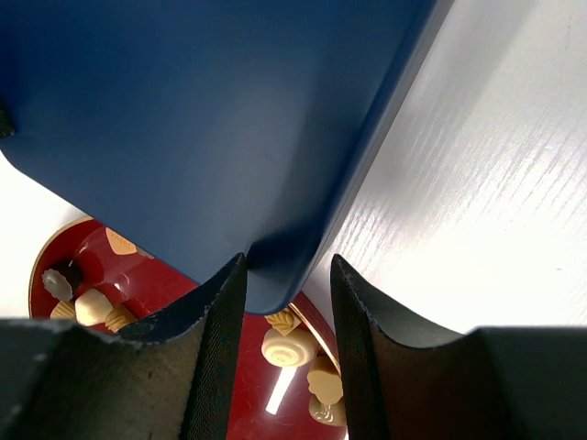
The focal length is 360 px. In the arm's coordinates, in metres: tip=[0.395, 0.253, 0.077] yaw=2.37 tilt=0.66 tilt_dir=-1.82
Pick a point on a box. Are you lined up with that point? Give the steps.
Box: at (202, 110)
Where the gripper would land if lowered vertically: (288, 262)
Error right in the picture ≈ -0.037 m
Error up in the picture ≈ 0.061 m
Picture right, in the arm's axes = (cos(yaw), sin(yaw)) = (cos(2.37), sin(2.37)) = (-0.717, 0.697)
Picture up, in the arm's axes = (-sin(yaw), cos(yaw)) = (-0.697, -0.717)
Move = error right · picture right + error up · picture up = -0.037 · (-0.717, 0.697) + 0.061 · (-0.697, -0.717) = (-0.016, -0.070) m
New position = tip + move = (0.395, 0.253) + (-0.016, -0.070) = (0.379, 0.183) m
Distance to move = √((-0.016)² + (-0.070)²) = 0.072 m
Lined up (within 0.02 m)? 0.072 ≥ 0.02, so no
